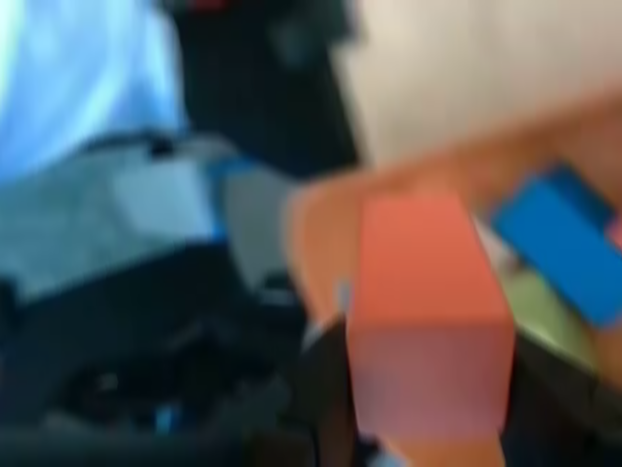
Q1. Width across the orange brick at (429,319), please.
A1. Approximately 2.8cm

